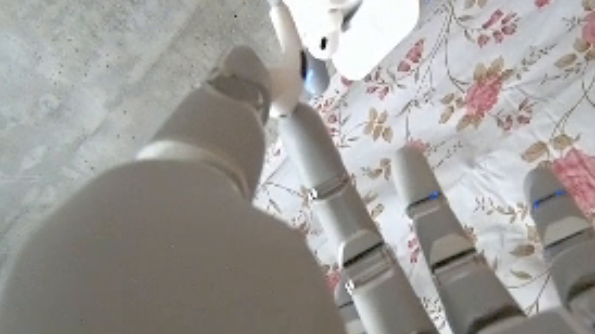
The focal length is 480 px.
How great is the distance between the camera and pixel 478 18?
0.699 meters

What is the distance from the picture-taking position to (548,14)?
2.016 ft

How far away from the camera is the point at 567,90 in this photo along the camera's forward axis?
0.536 meters

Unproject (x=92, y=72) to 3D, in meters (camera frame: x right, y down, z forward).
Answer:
(-0.373, -0.155, 0.975)

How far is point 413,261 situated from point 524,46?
298 mm

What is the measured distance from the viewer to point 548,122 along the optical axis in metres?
0.535

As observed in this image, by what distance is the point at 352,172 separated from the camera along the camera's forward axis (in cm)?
77.4

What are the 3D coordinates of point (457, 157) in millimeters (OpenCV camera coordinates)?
(210, -11, 613)

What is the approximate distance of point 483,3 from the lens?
70.4 centimetres

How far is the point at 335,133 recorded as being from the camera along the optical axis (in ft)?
2.776

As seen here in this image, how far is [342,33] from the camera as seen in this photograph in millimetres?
218

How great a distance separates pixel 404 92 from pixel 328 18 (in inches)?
22.38

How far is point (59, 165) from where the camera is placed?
1.084 metres

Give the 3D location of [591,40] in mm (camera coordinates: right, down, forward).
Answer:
(349, -137, 552)
